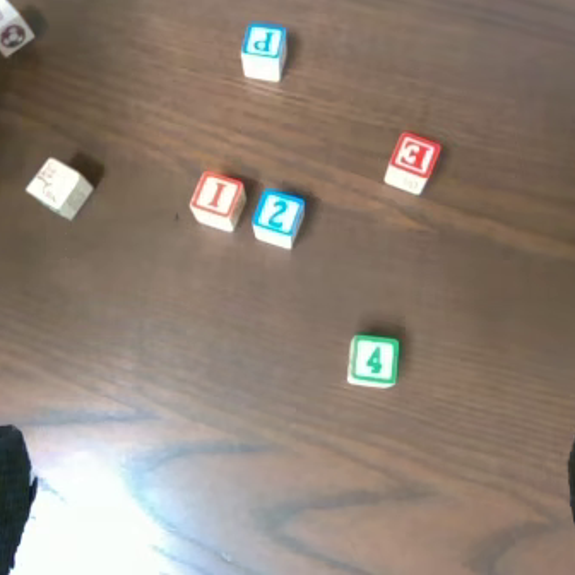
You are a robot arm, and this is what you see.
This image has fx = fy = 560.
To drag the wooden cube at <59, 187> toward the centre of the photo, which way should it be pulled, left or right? Right.
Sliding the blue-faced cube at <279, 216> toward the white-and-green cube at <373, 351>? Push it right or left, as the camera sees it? Right.
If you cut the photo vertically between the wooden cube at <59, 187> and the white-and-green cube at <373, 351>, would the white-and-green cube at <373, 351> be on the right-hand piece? Yes.
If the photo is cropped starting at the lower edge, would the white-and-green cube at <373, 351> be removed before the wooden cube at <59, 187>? Yes.
